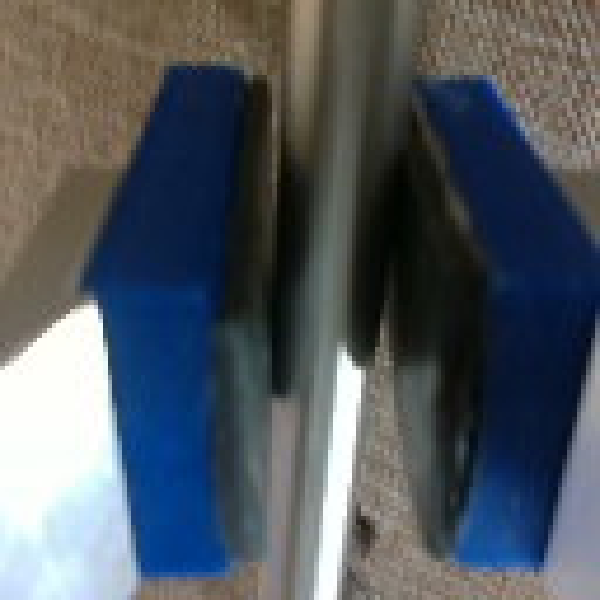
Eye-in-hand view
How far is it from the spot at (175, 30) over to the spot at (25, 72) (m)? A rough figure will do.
0.10 metres
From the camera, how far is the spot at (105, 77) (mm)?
304 millimetres
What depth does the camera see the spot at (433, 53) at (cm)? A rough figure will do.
25 centimetres
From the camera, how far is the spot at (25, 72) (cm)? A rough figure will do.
32 centimetres
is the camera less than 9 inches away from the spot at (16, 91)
No
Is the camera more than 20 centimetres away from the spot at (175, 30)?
Yes
